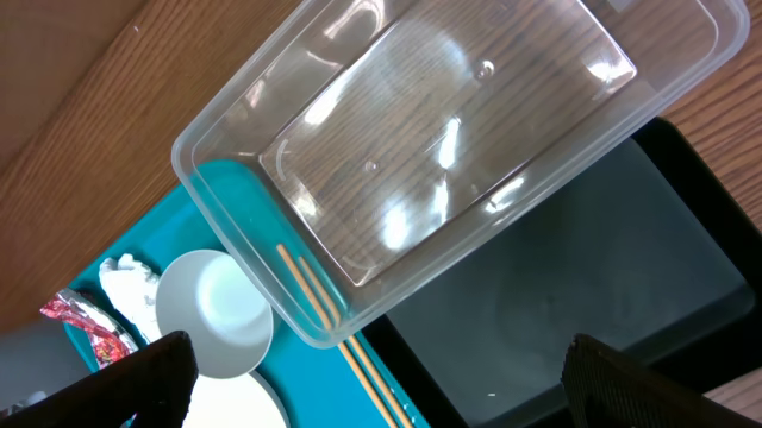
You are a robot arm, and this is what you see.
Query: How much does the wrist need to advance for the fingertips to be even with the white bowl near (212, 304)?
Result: 23.4 cm
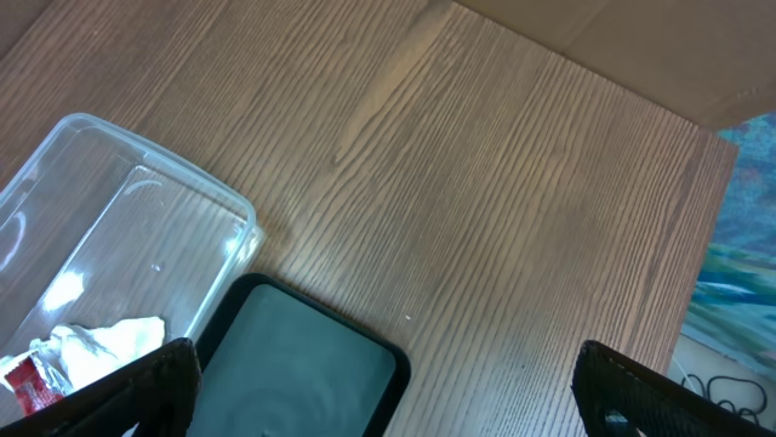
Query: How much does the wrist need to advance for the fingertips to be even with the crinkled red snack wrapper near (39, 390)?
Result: 18.1 cm
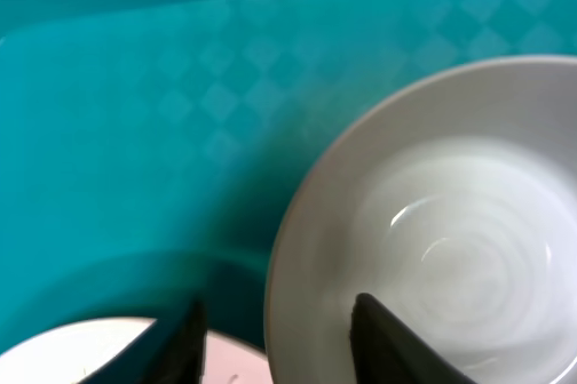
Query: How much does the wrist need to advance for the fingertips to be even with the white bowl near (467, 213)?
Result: 3.9 cm
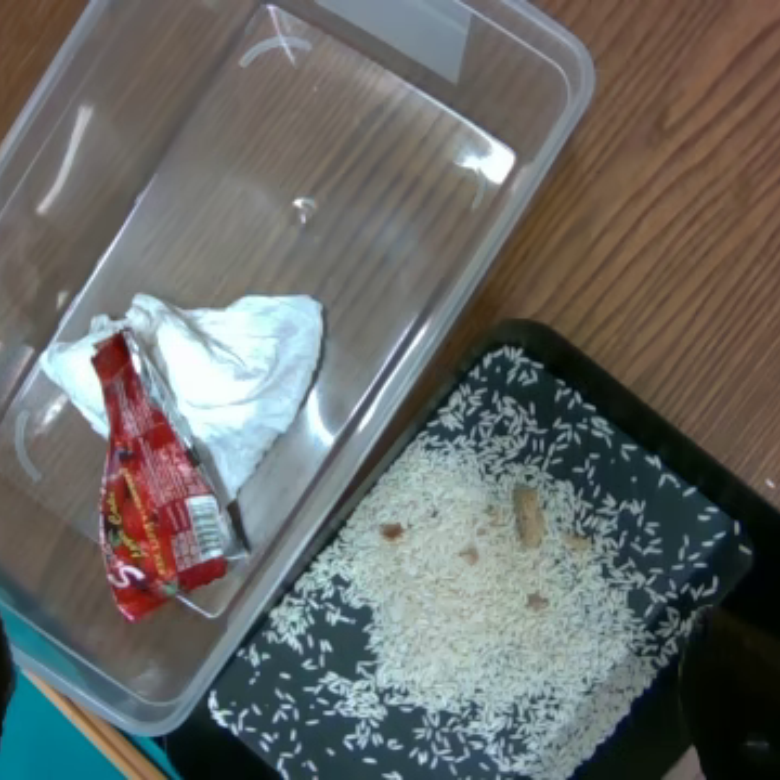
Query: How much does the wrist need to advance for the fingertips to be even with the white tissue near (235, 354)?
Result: 25.1 cm
